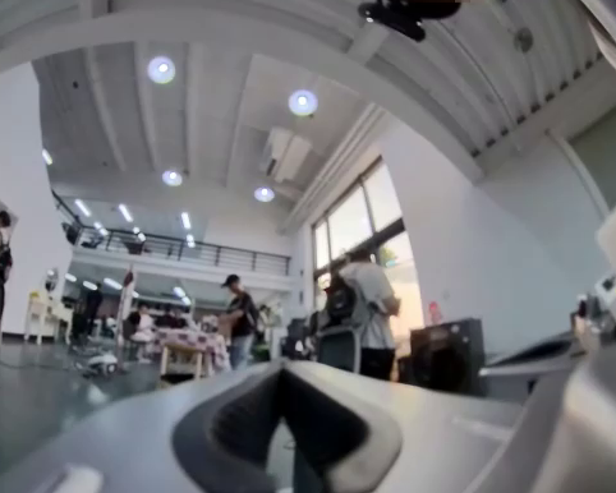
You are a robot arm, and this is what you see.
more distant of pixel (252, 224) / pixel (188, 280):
pixel (252, 224)
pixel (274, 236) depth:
21.9ft
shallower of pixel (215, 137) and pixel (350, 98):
pixel (350, 98)
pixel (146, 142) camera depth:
13.9ft
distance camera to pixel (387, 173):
12.7ft
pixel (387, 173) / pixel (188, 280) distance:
19.0ft
